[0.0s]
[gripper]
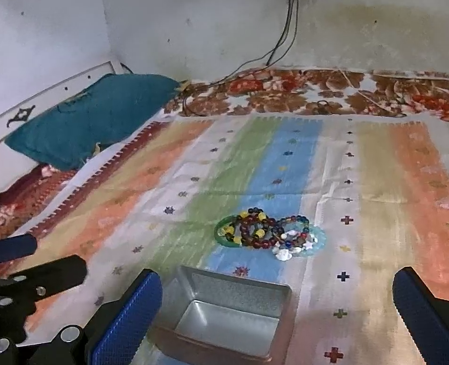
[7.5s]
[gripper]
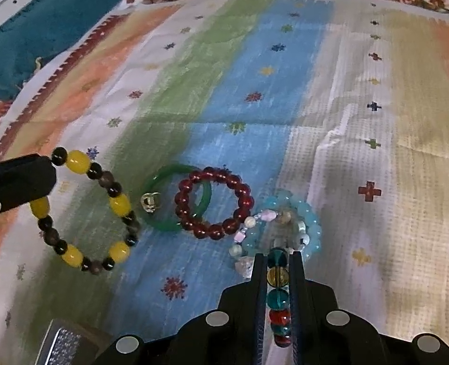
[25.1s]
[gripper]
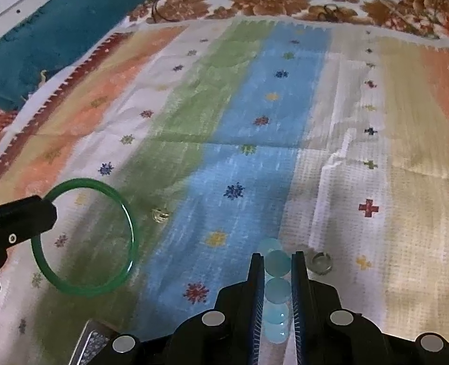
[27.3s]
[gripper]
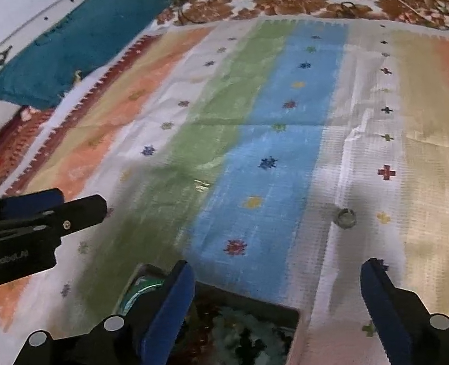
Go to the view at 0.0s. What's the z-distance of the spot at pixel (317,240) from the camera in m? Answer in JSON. {"value_m": 0.40}
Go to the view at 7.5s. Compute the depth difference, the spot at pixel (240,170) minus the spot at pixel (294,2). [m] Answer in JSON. {"value_m": -0.21}
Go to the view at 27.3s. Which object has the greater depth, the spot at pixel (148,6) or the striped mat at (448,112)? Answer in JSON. {"value": "spot at pixel (148,6)"}
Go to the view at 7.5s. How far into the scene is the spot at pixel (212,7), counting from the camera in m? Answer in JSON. {"value_m": 0.53}
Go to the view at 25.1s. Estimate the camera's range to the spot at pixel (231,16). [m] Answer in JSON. {"value_m": 0.63}
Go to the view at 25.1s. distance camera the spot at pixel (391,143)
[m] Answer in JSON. {"value_m": 0.30}
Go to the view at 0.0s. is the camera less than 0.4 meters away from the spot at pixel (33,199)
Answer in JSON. {"value": false}
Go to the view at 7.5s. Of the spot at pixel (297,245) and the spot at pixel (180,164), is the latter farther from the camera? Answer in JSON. {"value": true}
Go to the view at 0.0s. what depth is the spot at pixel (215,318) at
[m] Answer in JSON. {"value_m": 0.33}
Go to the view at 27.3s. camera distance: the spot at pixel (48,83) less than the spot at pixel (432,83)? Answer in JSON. {"value": false}
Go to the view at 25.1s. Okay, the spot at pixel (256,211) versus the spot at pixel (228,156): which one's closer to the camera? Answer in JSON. {"value": "spot at pixel (256,211)"}
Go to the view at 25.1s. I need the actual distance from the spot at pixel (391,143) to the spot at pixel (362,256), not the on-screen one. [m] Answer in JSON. {"value_m": 0.15}
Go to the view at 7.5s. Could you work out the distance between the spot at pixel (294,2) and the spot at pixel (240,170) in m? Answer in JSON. {"value_m": 0.42}
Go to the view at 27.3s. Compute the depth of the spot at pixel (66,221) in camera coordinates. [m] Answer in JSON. {"value_m": 0.15}
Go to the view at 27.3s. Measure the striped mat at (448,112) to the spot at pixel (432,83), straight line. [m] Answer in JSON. {"value_m": 0.08}
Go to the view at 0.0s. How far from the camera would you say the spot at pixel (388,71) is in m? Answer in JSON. {"value_m": 0.88}
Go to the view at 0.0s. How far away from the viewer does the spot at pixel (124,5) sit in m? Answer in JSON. {"value_m": 1.16}
